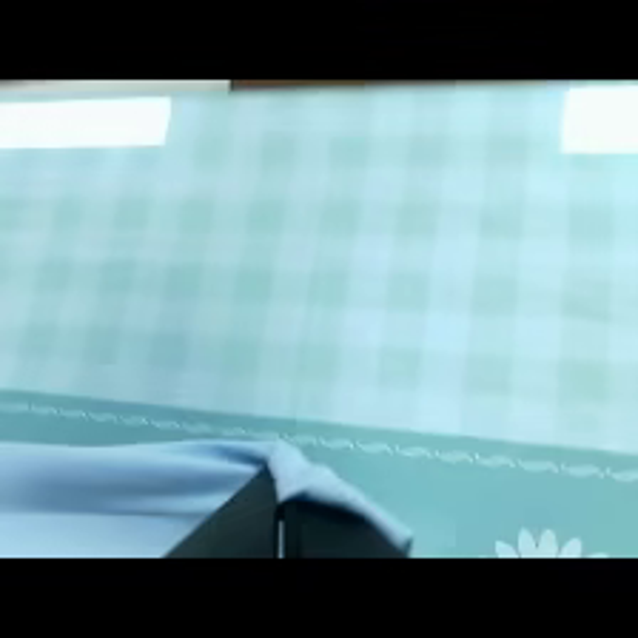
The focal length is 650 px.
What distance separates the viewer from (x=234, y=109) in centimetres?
74.6

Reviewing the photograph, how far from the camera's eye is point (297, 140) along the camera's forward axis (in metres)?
0.716

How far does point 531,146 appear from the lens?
0.653 metres

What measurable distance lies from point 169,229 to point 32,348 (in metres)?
0.199

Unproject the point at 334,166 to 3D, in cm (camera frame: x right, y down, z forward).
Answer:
(6.1, -20.1, 69.7)

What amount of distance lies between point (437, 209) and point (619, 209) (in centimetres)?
16.6

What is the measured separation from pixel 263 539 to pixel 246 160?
0.634m

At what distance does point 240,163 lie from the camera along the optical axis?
2.373 ft

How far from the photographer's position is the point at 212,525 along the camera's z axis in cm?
14.6

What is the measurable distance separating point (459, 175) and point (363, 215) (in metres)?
0.104

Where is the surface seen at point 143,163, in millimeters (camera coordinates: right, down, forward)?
(-153, -220, 752)

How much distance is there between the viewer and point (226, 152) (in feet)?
2.401

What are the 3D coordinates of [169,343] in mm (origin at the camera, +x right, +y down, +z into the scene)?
(-112, -12, 681)

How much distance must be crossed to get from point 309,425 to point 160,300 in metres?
0.212

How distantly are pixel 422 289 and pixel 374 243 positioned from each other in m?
0.070

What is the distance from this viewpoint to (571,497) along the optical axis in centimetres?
55.3

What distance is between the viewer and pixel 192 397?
66.0cm

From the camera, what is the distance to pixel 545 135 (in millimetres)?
653
